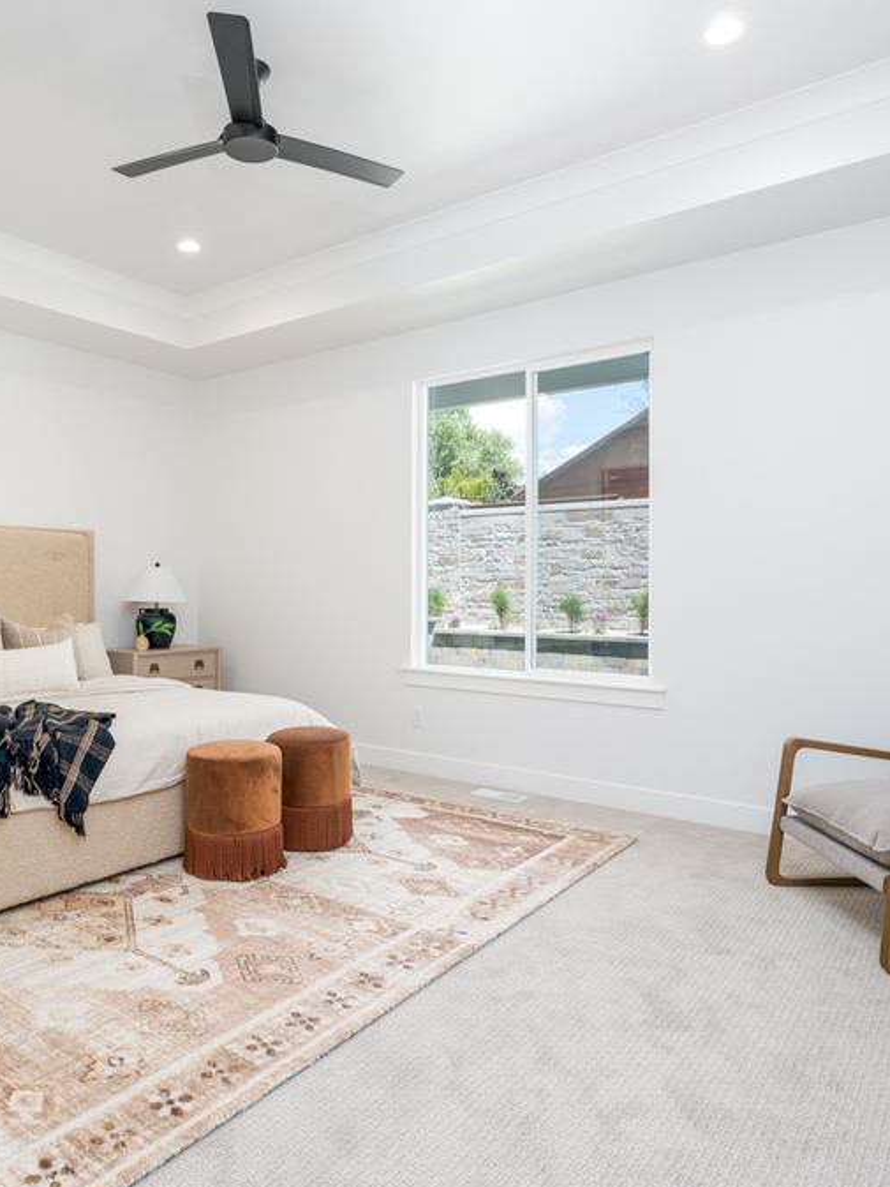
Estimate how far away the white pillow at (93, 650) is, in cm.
478.5
